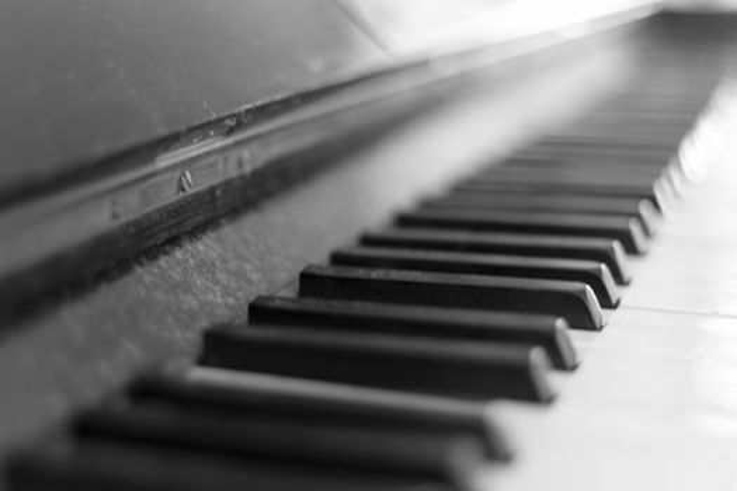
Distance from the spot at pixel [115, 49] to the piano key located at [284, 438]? 142 mm.
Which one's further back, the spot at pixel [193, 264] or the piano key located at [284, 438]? The spot at pixel [193, 264].
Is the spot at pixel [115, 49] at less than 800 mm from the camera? Yes.
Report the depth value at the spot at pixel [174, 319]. 462 mm.
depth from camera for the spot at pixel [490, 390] 436 mm.
